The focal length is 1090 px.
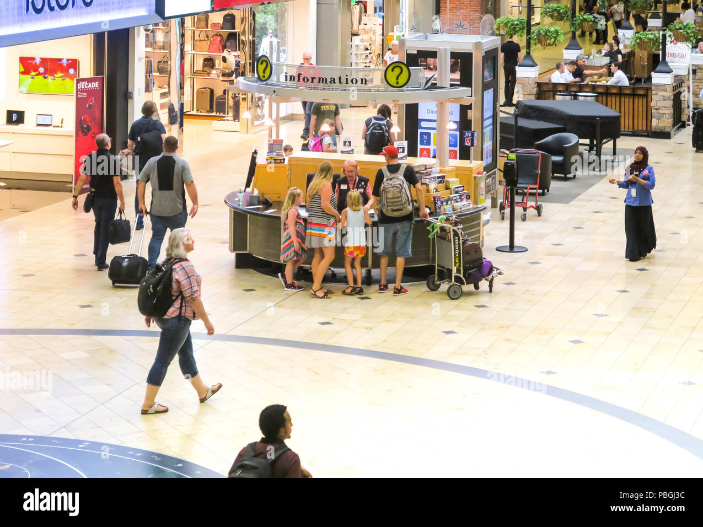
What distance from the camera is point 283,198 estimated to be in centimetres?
1244

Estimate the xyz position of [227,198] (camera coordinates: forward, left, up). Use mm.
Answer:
(12488, 1419, 741)

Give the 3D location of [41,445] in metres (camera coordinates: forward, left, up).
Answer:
(7.01, 1.99, -1.17)

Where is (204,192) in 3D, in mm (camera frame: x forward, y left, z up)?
(16474, 2221, 1077)

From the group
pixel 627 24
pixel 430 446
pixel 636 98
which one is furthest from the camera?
pixel 627 24

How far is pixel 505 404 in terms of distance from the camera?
26.3ft

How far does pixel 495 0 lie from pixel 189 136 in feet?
39.6

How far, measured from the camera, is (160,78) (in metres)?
20.6

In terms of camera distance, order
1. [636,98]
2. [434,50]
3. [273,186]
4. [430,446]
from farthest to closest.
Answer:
[636,98], [434,50], [273,186], [430,446]

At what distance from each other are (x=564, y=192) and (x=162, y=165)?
27.1 feet

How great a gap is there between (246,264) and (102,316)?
2.41 meters

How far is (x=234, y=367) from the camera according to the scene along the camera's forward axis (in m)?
8.80

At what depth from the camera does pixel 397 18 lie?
30.6 metres

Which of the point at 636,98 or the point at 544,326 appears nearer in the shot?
the point at 544,326

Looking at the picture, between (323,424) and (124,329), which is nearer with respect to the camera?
(323,424)

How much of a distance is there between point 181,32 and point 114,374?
548 inches

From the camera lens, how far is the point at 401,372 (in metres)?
8.75

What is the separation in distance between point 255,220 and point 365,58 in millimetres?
18132

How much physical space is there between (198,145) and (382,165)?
32.3 ft

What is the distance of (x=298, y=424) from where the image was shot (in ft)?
24.8

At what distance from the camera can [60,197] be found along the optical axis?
16002 millimetres

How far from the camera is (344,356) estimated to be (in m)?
9.13

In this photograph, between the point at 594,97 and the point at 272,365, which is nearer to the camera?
the point at 272,365
